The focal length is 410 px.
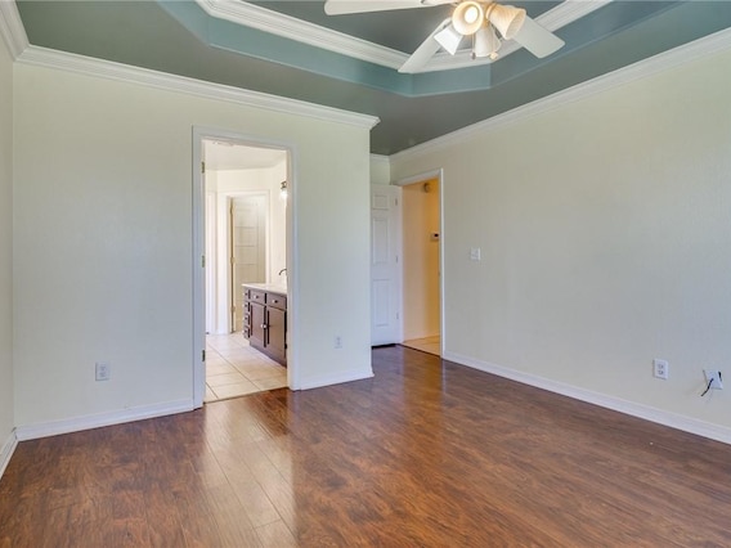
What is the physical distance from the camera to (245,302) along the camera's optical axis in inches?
213

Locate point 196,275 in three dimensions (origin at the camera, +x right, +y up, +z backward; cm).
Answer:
(-127, -1, -309)

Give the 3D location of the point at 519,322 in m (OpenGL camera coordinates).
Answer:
(1.41, -0.44, -3.78)

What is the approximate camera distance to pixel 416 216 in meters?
5.51

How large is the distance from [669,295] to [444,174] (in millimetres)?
2466

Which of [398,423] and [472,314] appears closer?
[398,423]

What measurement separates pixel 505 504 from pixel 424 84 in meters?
3.00

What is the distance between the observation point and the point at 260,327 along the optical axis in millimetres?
4766

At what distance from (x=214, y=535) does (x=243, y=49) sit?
2709mm

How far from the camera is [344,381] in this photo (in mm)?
3776

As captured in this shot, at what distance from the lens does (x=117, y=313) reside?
282 centimetres

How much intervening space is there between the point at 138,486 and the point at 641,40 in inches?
150

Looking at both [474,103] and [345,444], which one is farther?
[474,103]

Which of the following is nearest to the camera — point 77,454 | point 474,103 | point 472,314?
point 77,454

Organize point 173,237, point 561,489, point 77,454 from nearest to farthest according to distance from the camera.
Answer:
1. point 561,489
2. point 77,454
3. point 173,237

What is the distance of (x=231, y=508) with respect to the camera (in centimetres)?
187

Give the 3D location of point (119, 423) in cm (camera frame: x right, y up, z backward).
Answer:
(-168, -102, -281)

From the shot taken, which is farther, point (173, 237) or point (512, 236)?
point (512, 236)

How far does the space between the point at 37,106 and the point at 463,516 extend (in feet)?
11.1

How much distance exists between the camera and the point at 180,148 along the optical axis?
9.98 feet

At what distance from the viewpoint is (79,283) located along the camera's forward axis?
271 cm

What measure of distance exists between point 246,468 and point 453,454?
3.80 ft

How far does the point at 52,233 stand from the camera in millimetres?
2632
